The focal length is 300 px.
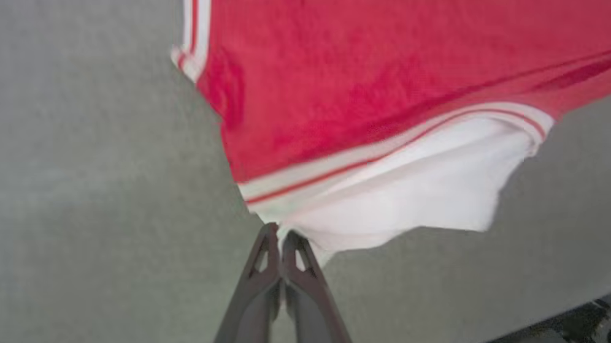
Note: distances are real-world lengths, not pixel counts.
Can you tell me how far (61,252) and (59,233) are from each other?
0.43 inches

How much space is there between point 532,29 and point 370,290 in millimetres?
182

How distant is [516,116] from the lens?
18.5cm

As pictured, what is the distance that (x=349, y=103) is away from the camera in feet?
0.56

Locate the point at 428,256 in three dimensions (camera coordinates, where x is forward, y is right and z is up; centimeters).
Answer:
(19.2, 7.6, -5.3)

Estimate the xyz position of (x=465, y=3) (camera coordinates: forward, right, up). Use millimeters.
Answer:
(174, 90, 95)

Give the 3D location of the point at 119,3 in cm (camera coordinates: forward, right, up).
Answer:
(17.8, -11.5, 10.4)

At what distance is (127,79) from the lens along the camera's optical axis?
0.569ft

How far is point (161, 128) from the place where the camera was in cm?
17.2

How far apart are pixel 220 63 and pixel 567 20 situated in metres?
0.20

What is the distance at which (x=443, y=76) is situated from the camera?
17.7 cm

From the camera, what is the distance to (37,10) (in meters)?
0.18

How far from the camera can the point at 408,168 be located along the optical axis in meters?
0.18

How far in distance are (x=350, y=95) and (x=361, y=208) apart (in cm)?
6.4

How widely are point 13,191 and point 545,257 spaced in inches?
13.27

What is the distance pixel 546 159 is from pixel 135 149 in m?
0.25

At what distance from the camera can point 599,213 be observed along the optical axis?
20.0 cm

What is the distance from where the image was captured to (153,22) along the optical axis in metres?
0.18
